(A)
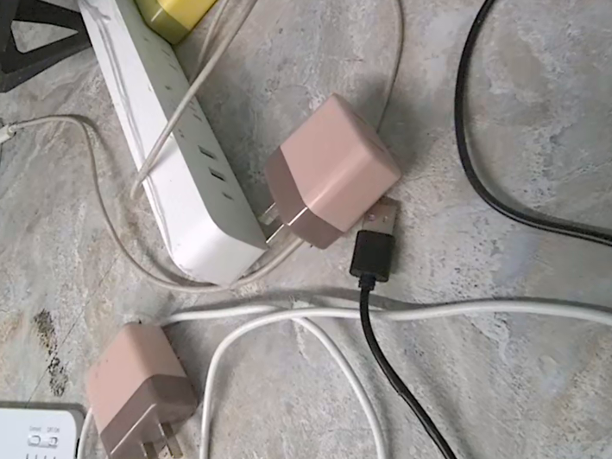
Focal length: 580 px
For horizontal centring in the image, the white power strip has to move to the right.
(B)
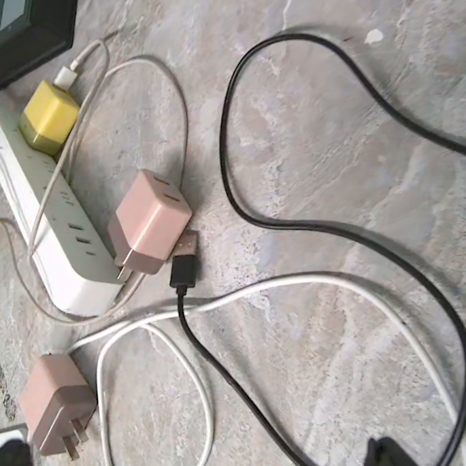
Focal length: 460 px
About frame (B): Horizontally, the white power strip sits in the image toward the left.
